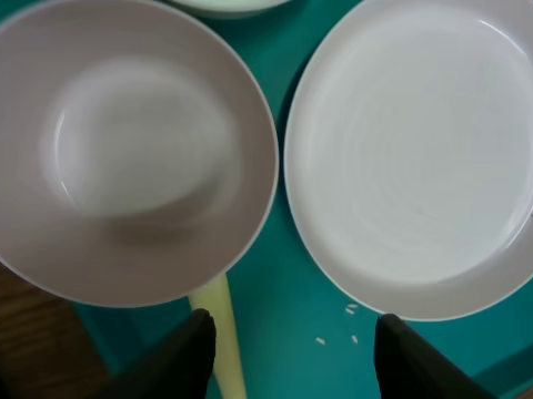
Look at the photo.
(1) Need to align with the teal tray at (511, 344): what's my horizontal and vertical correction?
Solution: About 148 millimeters right and 126 millimeters down.
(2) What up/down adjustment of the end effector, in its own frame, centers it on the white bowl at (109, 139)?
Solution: Move 24 millimeters up.
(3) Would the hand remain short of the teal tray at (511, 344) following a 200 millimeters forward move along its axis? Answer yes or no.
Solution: no
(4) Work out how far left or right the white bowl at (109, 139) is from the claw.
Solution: From here, 87 millimeters left.
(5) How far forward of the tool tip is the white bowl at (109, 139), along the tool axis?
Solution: Around 91 millimeters forward.
